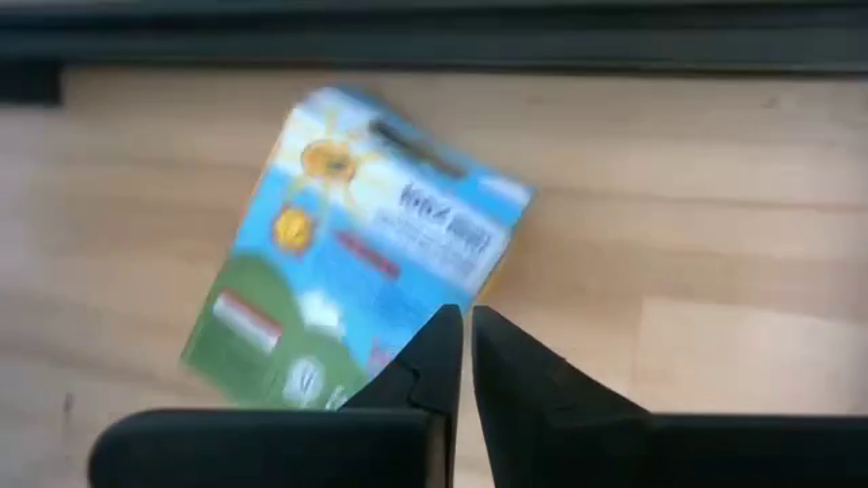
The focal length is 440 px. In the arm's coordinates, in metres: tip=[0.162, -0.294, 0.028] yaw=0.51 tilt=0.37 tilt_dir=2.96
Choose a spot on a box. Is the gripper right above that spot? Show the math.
Box: at (369, 262)
Spot straight below the gripper: (495, 290)
Error right in the image ≈ -0.031 m
Error up in the image ≈ 0.013 m
Image right, in the arm's axes = (cos(yaw), sin(yaw)) = (cos(0.51), sin(0.51)) = (0.873, 0.488)
Image up, in the arm's axes = (-sin(yaw), cos(yaw)) = (-0.488, 0.873)
Move = error right * image right + error up * image up = -0.031 * (0.873, 0.488) + 0.013 * (-0.488, 0.873) = (-0.033, -0.004) m
New position = tip + move = (0.162, -0.294) + (-0.033, -0.004) = (0.129, -0.298) m
Length of the move = sqrt((-0.033)^2 + (-0.004)^2) = 0.033 m
Lined up (within 0.02 m)? 0.033 >= 0.02, so no
